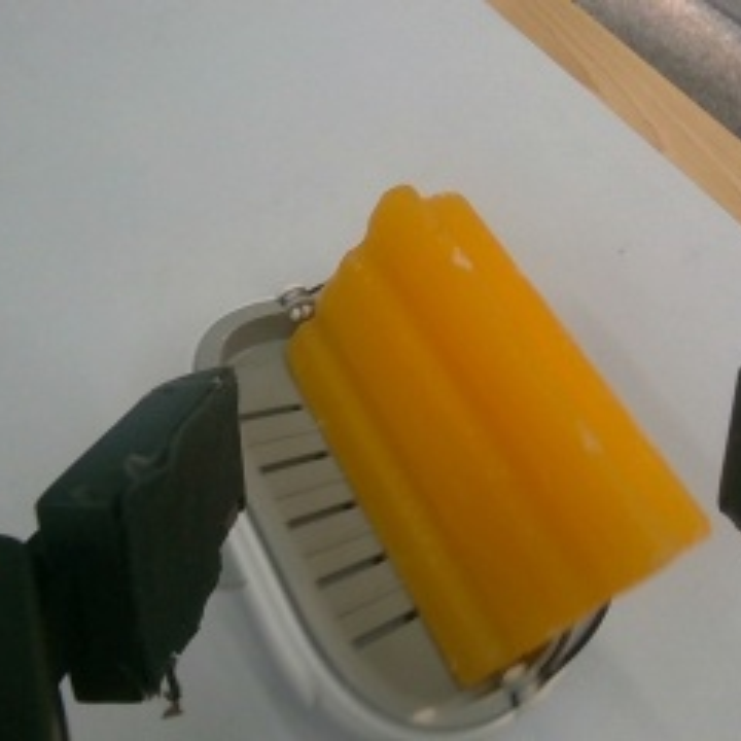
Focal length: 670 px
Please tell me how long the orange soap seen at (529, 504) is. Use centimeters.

10.4 cm

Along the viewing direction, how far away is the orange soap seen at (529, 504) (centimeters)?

14.7 cm

